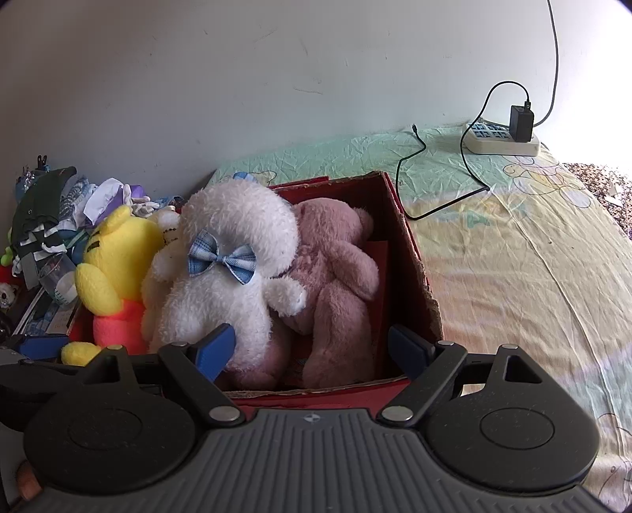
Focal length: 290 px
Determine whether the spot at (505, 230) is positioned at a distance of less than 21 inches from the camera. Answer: Yes
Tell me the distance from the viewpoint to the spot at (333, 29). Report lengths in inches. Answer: The spot at (333, 29) lies at roughly 17.9 inches from the camera.
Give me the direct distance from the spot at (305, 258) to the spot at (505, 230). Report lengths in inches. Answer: Taking depth into account, the spot at (305, 258) and the spot at (505, 230) are 11.9 inches apart.
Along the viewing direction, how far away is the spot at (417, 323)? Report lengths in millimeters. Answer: The camera is separated from the spot at (417, 323) by 164 millimeters.
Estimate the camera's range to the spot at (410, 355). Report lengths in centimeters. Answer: Relative to the camera, the spot at (410, 355) sits at a depth of 10.4 centimeters.
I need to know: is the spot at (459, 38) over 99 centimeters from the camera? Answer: No
